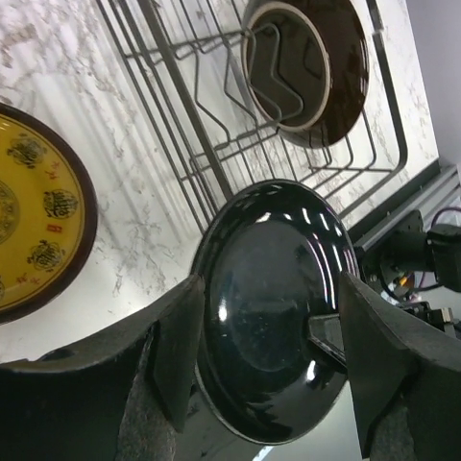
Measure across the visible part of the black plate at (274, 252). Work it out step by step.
Actual size ≈ 14.0 cm
Edges: (255, 440), (285, 181)
Size in pixels = √((285 - 255)² + (440 - 181)²) = 261 px
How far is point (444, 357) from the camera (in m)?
0.065
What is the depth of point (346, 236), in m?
0.260
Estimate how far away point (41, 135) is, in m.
0.269
